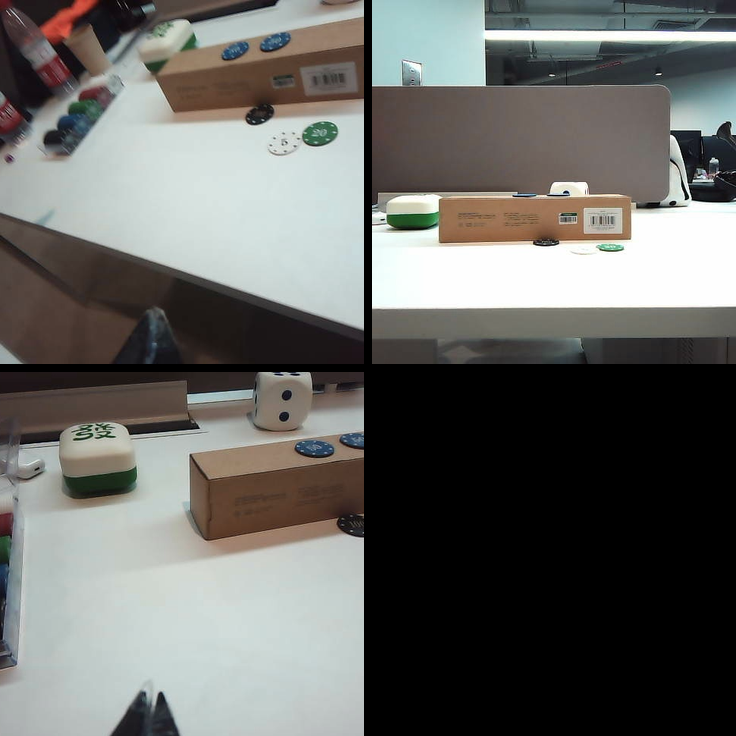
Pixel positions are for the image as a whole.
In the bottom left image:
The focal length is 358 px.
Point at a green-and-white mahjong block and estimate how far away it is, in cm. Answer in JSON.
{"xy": [99, 458], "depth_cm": 40.8}
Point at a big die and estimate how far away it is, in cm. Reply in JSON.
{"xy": [283, 398], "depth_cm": 56.2}
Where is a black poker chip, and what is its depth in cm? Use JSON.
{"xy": [357, 524], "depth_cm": 37.9}
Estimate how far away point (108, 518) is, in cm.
40.0
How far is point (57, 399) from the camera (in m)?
0.616
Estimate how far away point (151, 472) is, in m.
0.489
